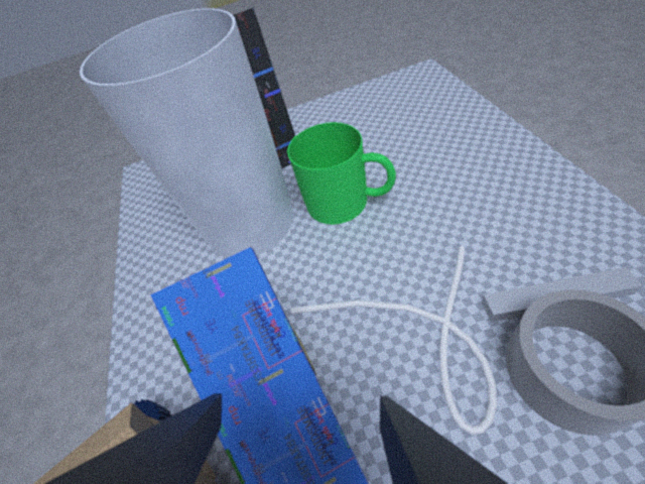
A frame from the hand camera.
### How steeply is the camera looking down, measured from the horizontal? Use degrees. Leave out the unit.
50

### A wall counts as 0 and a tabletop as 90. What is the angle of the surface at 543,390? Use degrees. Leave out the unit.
1

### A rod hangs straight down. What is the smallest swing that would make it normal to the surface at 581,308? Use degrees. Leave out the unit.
90

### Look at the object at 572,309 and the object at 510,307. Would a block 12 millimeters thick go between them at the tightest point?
no

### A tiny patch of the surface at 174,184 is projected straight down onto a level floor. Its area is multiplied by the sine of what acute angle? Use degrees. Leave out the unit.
2

